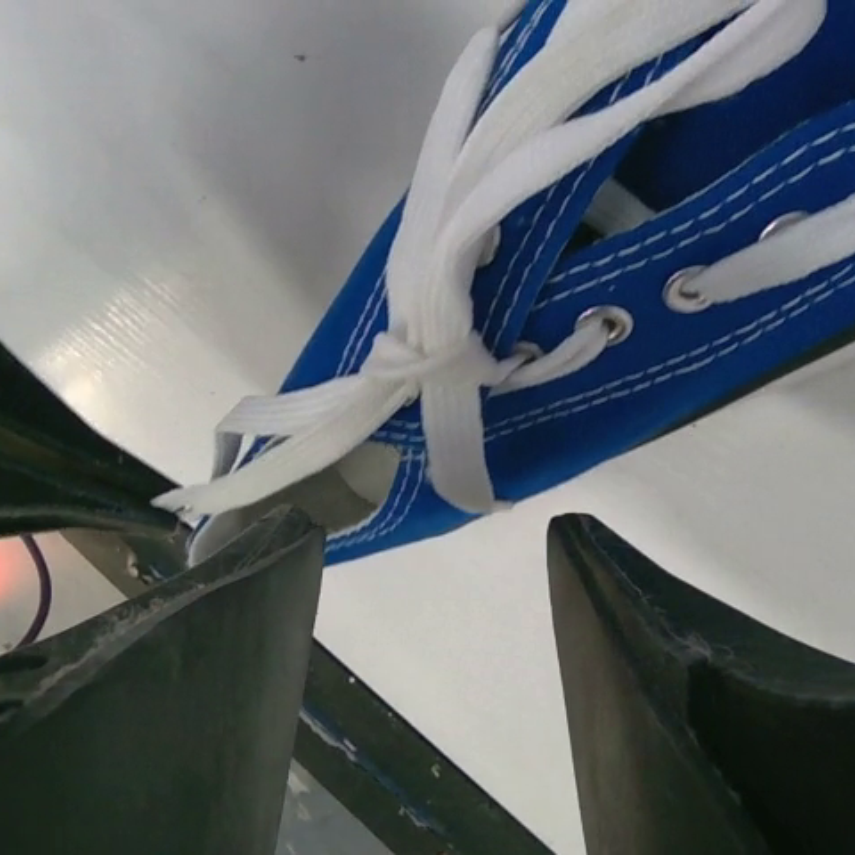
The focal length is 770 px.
To be level with the shoe, the gripper must still advance 16 mm.
Measured against the claw, the shoe lies right.
The forward distance from the fingertips along the gripper's pointing direction to the knot is 9 mm.
Centering the tool tip on the knot calls for a sideways translation of 5 mm right.
